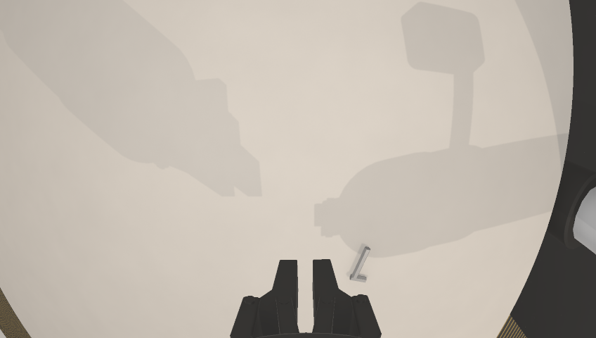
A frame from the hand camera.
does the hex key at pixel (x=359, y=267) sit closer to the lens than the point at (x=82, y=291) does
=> Yes.
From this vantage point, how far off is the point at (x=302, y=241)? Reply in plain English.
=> Its depth is about 20.2 cm.
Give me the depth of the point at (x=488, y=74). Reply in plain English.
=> Close to 16.1 cm.
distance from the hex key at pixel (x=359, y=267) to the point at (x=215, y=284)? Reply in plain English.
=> Best guess: 12.3 cm.
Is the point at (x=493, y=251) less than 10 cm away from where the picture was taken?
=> No.
